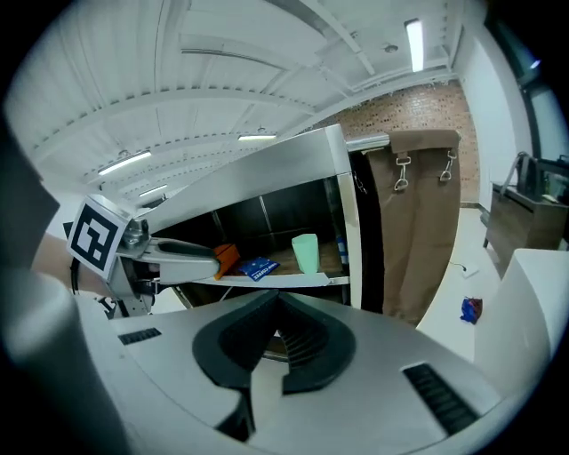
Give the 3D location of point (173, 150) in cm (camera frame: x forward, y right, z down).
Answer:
(254.4, -271.0, -189.4)

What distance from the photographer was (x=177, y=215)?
317 millimetres

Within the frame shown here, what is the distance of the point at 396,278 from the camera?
0.28 meters

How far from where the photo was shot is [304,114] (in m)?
3.08

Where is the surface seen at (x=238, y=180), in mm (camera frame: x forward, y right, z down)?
(241, -83, -86)

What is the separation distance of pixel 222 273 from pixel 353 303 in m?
0.42

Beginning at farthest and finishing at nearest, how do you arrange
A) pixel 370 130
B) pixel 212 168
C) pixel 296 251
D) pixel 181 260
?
pixel 212 168 → pixel 370 130 → pixel 296 251 → pixel 181 260

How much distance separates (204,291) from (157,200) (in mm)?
5934

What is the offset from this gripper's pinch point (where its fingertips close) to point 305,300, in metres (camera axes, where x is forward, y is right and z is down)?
(-0.016, 0.024, 0.002)

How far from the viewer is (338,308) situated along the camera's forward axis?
75 millimetres

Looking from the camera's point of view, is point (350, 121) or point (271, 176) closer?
point (271, 176)

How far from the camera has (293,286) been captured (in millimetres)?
343

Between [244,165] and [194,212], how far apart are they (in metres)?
0.18

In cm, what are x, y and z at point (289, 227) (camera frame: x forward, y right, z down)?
(73.2, 3.9, 0.4)

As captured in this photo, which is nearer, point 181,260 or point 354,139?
point 181,260

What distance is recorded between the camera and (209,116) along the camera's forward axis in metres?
2.13

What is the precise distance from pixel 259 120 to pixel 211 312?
13.331 ft

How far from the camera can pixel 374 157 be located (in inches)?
7.56

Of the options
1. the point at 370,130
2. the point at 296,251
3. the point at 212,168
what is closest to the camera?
the point at 296,251

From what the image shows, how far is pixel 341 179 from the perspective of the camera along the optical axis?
20.2cm

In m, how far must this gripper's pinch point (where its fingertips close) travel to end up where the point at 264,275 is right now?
0.30

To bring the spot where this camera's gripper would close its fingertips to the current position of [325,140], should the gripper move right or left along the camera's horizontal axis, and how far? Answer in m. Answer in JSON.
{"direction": "right", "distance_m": 0.076}

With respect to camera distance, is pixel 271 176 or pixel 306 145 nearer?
pixel 306 145

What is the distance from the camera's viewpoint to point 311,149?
0.642ft

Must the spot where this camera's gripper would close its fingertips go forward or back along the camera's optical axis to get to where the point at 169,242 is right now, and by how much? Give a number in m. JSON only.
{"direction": "forward", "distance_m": 0.079}

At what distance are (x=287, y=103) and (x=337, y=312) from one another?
356.0 cm

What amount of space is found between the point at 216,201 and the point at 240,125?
385.3cm
